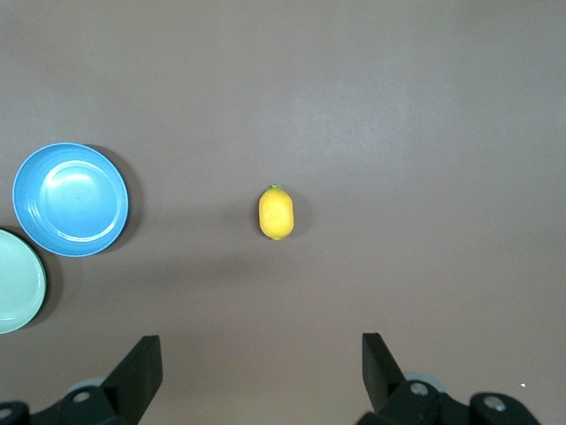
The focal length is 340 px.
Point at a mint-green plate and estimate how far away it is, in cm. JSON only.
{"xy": [22, 274], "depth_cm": 61.6}
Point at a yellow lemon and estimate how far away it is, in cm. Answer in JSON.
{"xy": [276, 204], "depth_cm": 55.7}
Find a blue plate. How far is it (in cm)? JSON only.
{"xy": [69, 194], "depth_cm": 59.7}
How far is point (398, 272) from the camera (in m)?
0.63
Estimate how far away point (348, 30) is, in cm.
56.6
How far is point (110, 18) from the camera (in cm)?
56.4
